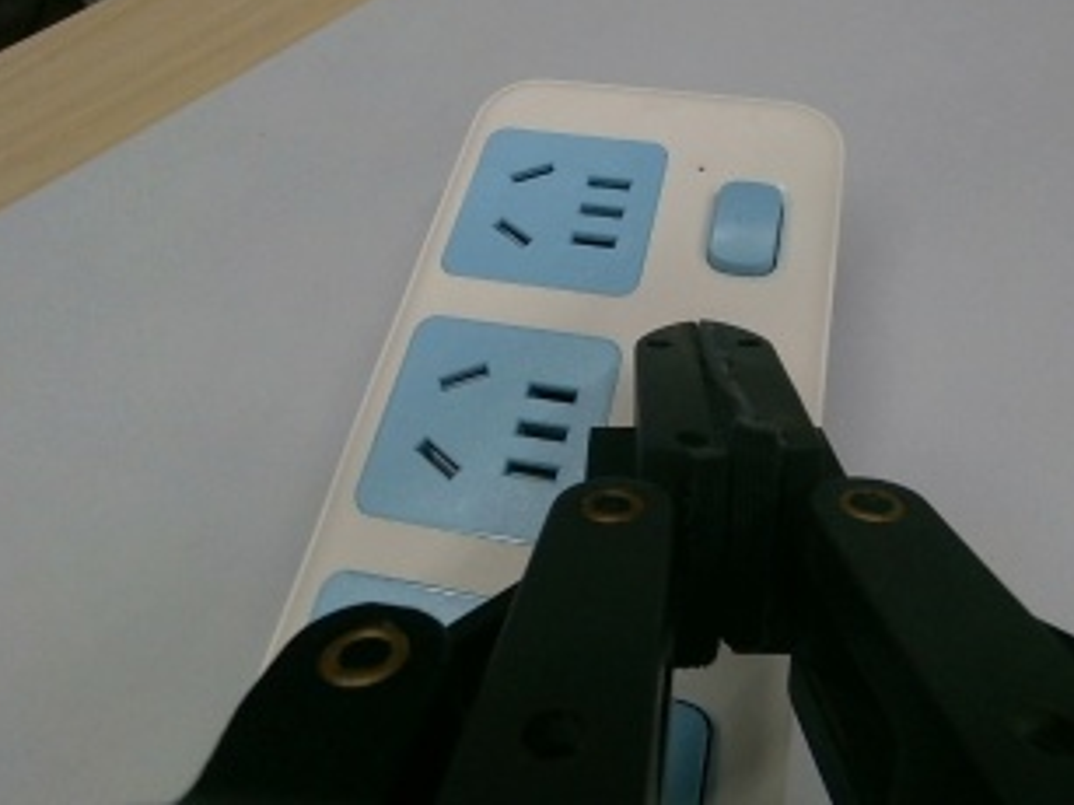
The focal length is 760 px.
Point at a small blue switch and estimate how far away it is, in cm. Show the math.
Pixel: (750, 201)
Opposite edges: (710, 225), (779, 232)
Apparent size = sqrt((779 - 710)^2 + (232 - 225)^2) = 69 px
Physical size: about 1.2 cm
Depth = focal length * physical size / apparent size = 760 * 1.2 / 69 = 13.2 cm
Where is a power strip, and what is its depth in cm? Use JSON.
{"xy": [641, 204], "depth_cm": 13.1}
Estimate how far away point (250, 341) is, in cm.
15.9
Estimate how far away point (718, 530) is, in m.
0.079
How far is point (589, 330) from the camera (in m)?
0.120
